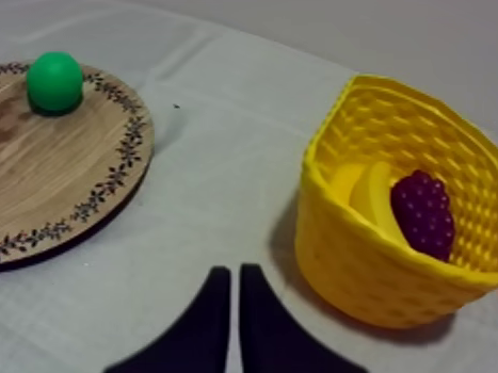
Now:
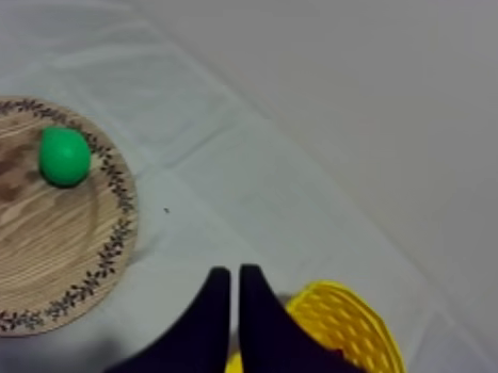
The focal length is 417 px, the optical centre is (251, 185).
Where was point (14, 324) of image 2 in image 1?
[35, 240]
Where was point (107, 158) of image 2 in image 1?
[98, 80]
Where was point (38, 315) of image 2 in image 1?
[64, 223]
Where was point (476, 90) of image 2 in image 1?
out of view
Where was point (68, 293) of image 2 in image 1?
[94, 192]
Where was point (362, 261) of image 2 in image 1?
hidden
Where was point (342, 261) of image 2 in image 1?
hidden
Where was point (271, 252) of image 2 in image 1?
[299, 116]
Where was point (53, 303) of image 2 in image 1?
[79, 206]
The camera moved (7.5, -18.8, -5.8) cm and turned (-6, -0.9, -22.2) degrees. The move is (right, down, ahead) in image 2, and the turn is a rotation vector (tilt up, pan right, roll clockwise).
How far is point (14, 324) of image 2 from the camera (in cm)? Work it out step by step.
In image 1: (35, 240)
Lens distortion: too large to triangulate
Estimated depth ≈ 34.3 cm
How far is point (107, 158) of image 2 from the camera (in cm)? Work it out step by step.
In image 1: (98, 80)
Lens distortion: too large to triangulate
Estimated depth ≈ 48.6 cm
